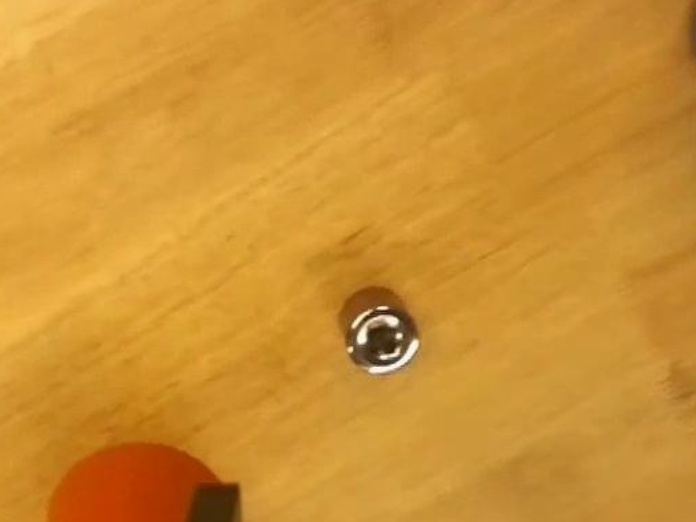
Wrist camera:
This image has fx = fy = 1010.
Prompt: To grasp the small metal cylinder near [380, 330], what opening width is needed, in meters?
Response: 0.026 m.

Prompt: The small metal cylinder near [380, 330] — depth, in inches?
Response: 14.8 in.

